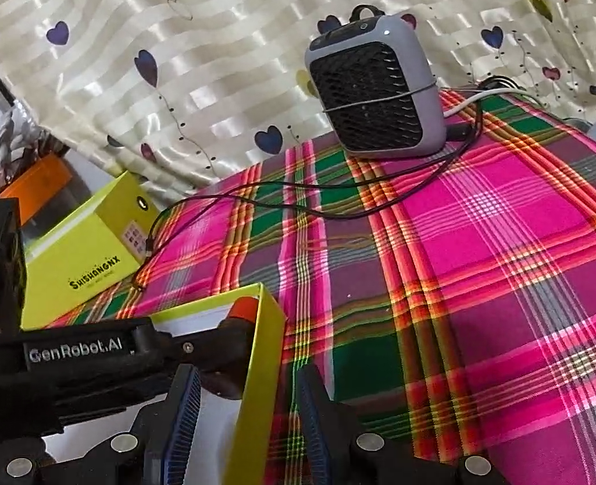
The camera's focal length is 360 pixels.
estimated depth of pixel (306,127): 59.9 centimetres
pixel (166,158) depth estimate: 54.3 centimetres
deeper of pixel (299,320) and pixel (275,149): Pixel (275,149)
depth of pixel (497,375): 13.7 centimetres
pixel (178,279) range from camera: 34.6 centimetres
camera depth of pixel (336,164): 39.1 centimetres
